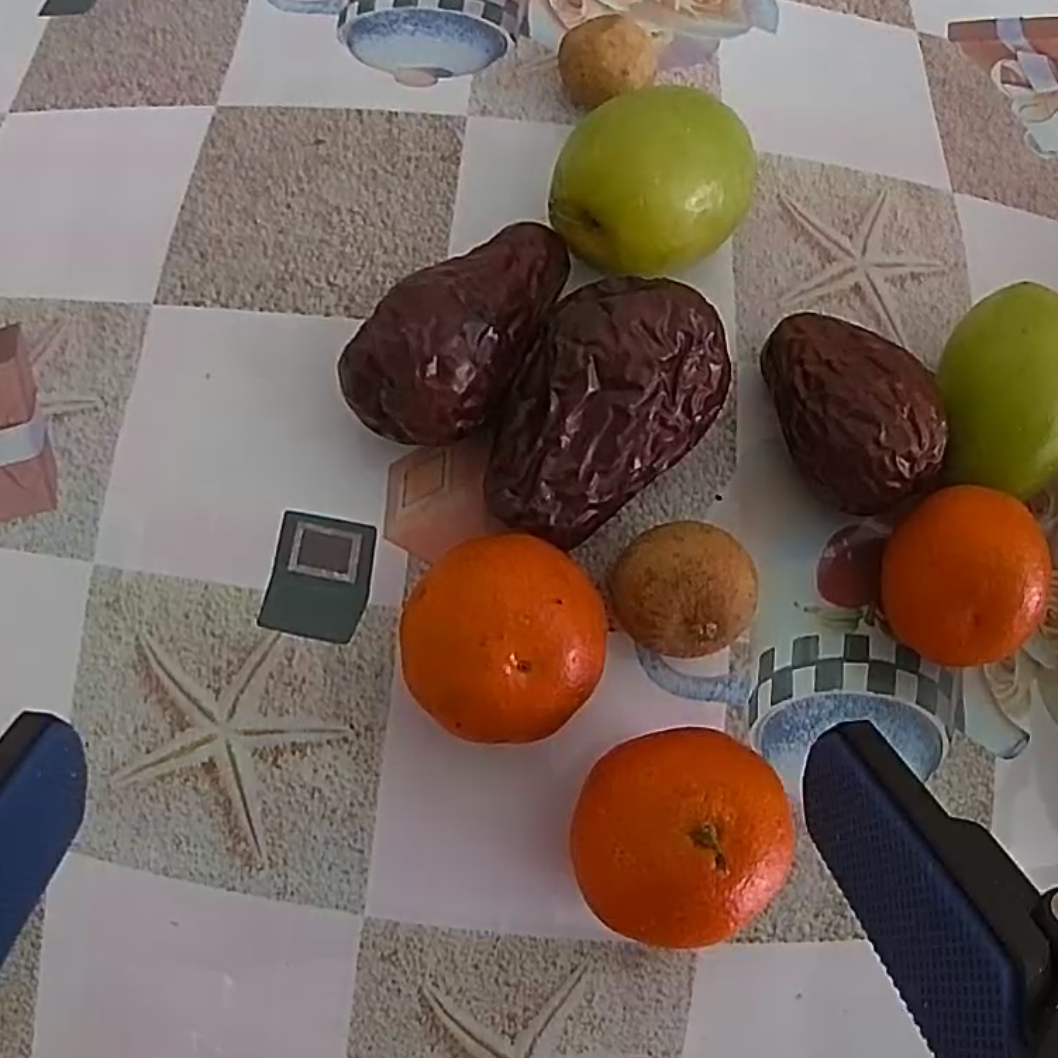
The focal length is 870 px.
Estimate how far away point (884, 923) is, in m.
0.08
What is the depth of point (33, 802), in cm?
9.0
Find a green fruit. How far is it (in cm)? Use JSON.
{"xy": [652, 176], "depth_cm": 15.5}
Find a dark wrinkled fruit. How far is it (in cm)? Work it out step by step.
Position in the image: (426, 368)
Edge pixels: (392, 288), (520, 365)
Apparent size = √((520 − 392)² + (365 − 288)²) = 149 px
Real size ≈ 2.7 cm
Distance from the camera = focal length × real size ÷ apparent size = 870 × 2.7 ÷ 149 = 15.8 cm
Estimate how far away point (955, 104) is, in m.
0.20
